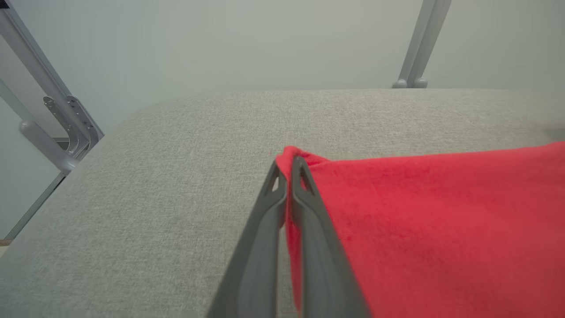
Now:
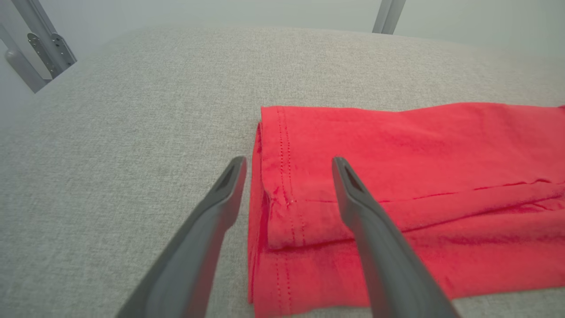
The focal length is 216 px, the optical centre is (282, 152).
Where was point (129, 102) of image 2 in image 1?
[133, 274]
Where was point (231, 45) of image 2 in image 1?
[259, 144]
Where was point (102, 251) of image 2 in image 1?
out of view
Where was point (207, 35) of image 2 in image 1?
[228, 125]
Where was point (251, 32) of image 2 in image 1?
[279, 115]
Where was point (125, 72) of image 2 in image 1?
[129, 204]
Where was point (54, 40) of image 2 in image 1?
[70, 102]
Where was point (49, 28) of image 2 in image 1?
[64, 90]
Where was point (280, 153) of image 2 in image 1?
moved
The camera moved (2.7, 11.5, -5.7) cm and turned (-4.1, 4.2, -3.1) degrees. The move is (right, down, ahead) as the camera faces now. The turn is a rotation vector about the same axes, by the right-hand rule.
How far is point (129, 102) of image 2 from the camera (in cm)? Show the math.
In image 1: (133, 274)
Lens distortion: small
Without the rotation = (133, 274) rotated by (4.1, -4.2, 3.1) degrees = (108, 252)
Shift in y = 252 − 102 = 150 px
Pixels from centre = 252 − 152 = 100 px
Depth = (focal length × move down − pixels from centre × move ahead) / shift = (216 × 11.5 − 100 × (-5.7)) / 150 = (2484 − (-570)) / 150 = 3054 / 150 = 20.4 cm
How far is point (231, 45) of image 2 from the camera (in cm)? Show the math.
In image 1: (259, 144)
Lens distortion: small
Without the rotation = (259, 144) rotated by (4.1, -4.2, 3.1) degrees = (244, 127)
Shift in y = 127 − 45 = 82 px
Pixels from centre = 127 − 152 = -25 px
Depth = (focal length × move down − pixels from centre × move ahead) / shift = (216 × 11.5 − (-25) × (-5.7)) / 82 = (2484 − 142.5) / 82 = 2341.5 / 82 = 28.6 cm
